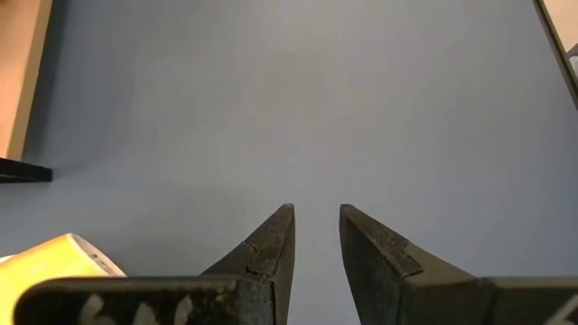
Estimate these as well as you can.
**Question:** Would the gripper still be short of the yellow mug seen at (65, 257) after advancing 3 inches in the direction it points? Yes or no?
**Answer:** no

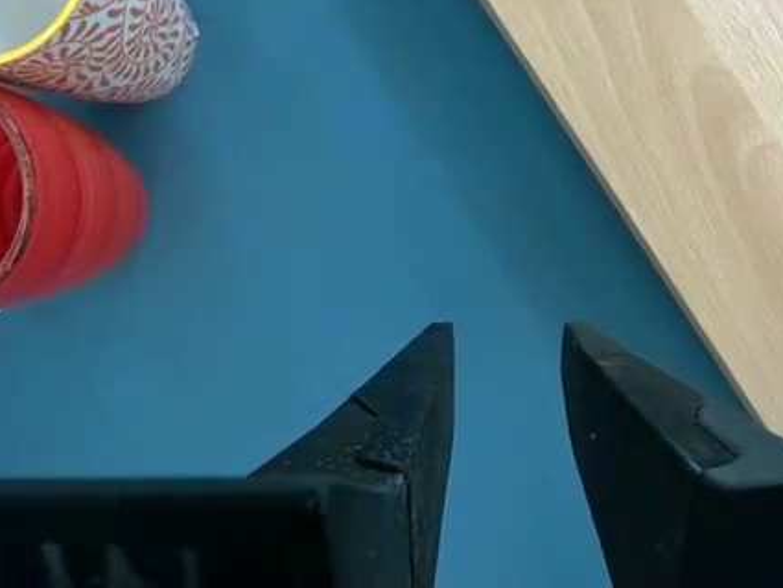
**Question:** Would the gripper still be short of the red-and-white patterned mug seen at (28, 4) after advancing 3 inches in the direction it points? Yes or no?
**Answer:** yes

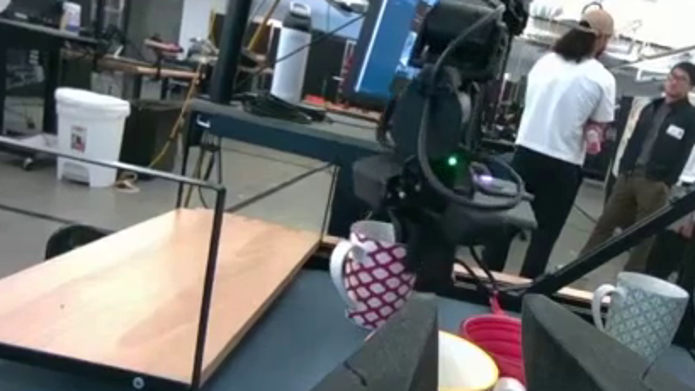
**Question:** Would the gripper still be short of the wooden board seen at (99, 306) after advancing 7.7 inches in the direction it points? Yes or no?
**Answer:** yes

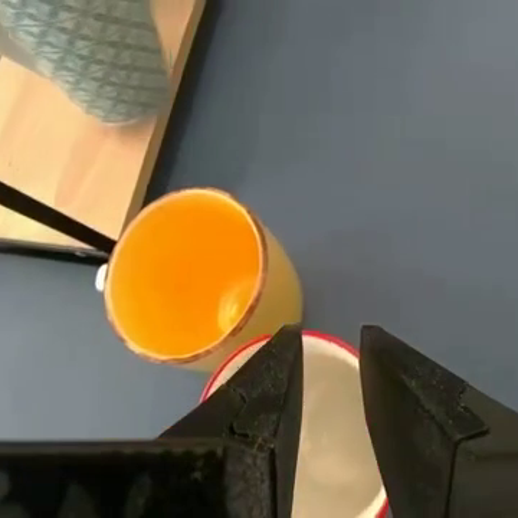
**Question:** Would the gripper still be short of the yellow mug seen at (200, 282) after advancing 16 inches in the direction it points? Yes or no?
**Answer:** no

